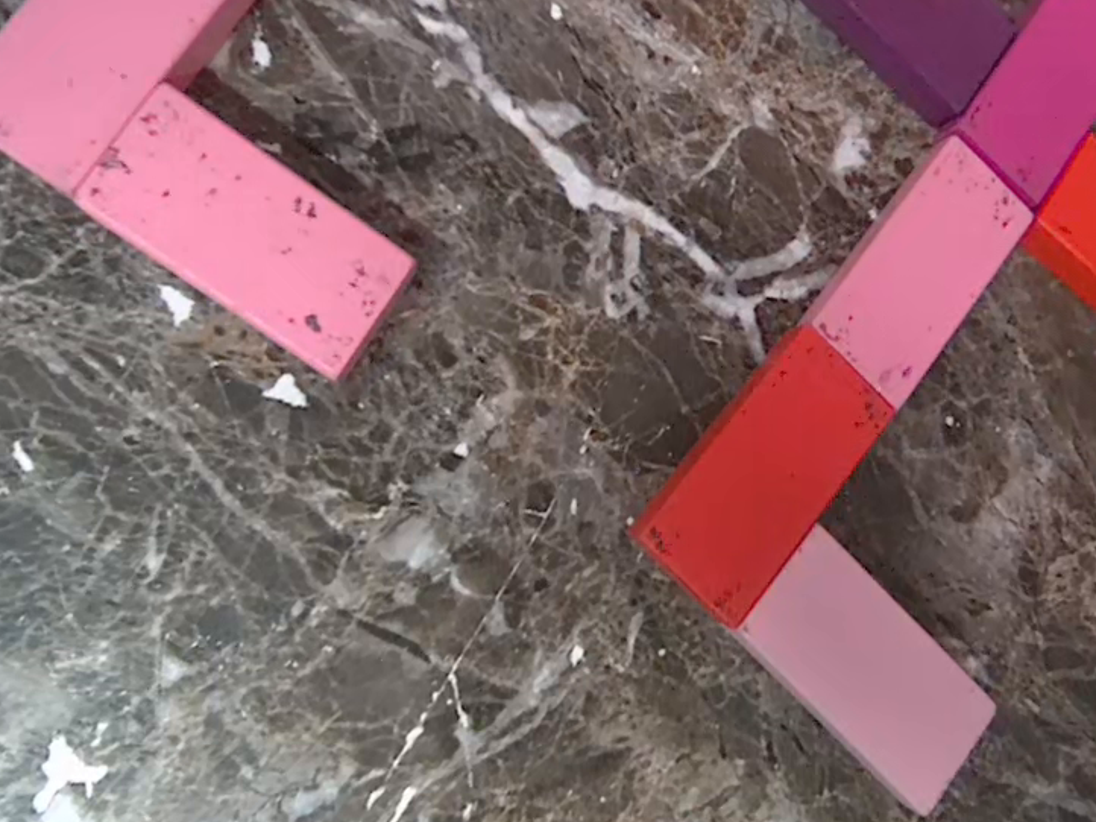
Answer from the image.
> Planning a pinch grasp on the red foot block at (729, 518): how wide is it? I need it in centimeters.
The red foot block at (729, 518): about 3.2 cm.
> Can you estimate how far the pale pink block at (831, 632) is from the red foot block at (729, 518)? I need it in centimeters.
It comes to 3.4 cm.
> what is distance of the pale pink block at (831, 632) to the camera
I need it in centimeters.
Around 23.2 cm.
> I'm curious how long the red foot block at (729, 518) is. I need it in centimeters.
About 6.0 cm, I think.
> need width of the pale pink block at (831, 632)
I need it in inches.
About 1.2 in.
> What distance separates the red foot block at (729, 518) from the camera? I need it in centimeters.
23.0 cm from the camera.
